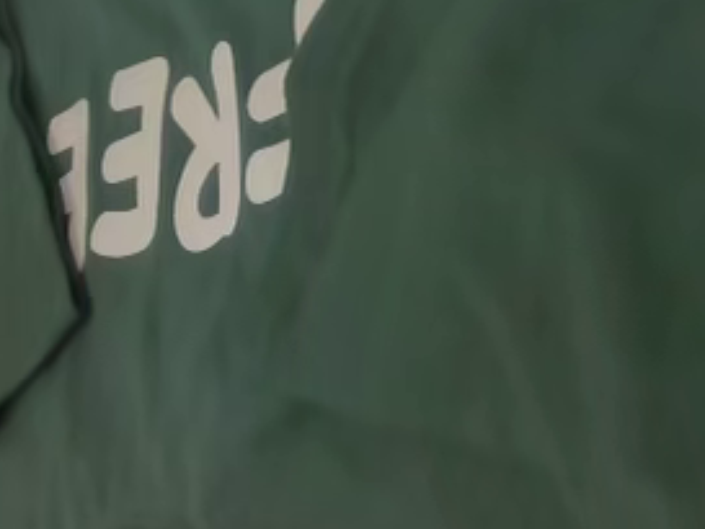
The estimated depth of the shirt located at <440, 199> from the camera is 11.6 in.
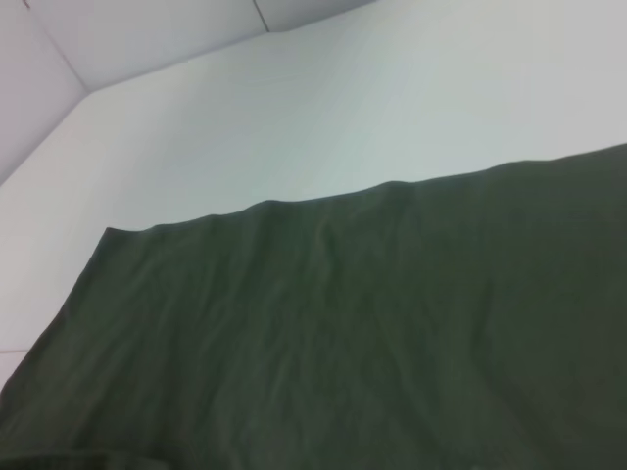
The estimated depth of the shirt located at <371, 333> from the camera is 14.9 in.
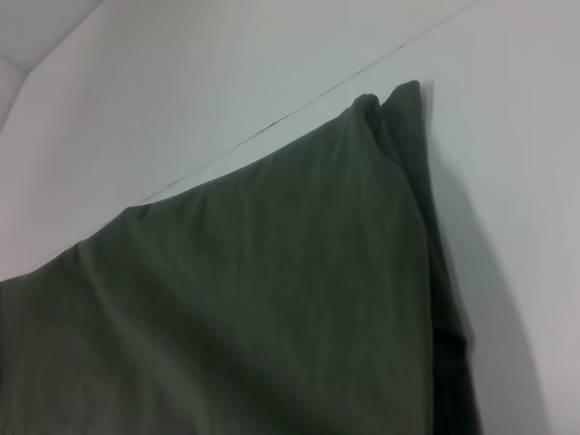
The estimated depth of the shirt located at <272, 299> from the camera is 12.2 in.
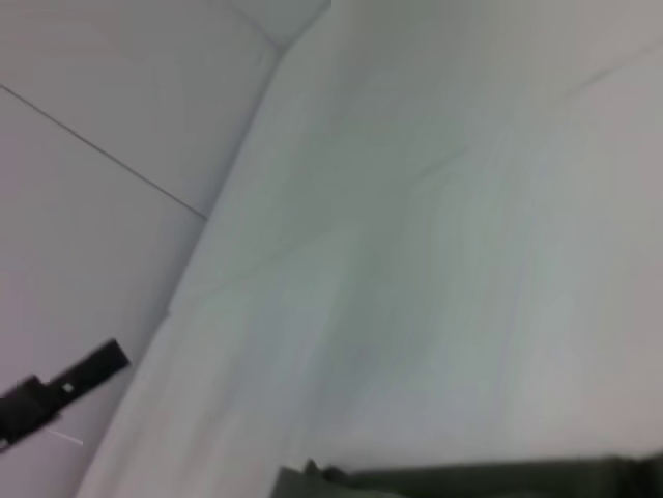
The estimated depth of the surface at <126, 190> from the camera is 38.8 in.
